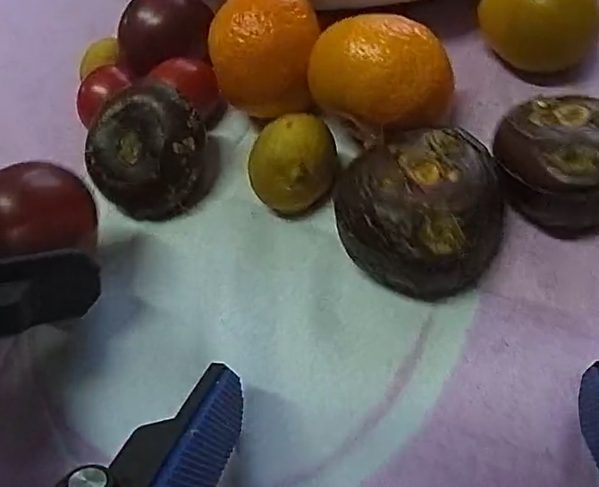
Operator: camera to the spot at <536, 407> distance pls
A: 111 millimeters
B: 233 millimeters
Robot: A
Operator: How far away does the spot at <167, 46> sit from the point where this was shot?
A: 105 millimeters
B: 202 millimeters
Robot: B
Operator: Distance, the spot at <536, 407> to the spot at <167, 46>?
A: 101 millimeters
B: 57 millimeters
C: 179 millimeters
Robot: C
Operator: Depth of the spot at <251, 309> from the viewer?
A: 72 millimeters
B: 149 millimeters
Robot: B
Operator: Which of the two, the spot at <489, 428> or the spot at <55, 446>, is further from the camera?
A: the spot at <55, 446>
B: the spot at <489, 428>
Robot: A
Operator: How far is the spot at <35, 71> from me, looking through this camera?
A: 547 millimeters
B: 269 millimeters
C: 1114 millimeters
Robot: B
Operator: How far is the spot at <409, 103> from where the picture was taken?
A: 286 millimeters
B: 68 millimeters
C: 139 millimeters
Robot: C
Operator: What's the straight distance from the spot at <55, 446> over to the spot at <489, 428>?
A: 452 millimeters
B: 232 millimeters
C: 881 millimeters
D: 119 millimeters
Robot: D
